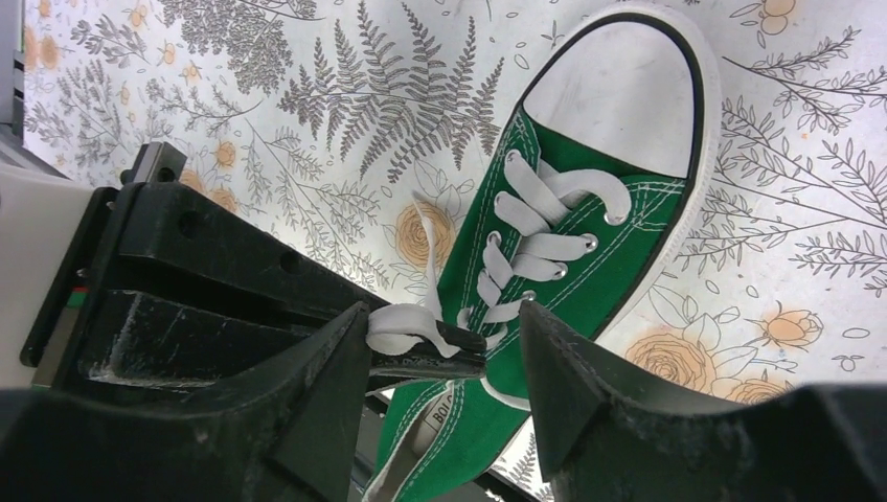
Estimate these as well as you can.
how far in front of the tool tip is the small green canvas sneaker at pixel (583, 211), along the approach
4.9 cm
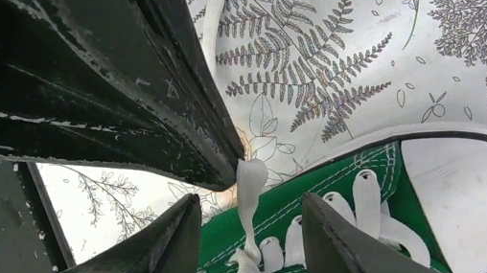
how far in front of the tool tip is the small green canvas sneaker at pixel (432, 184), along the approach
2.3 cm
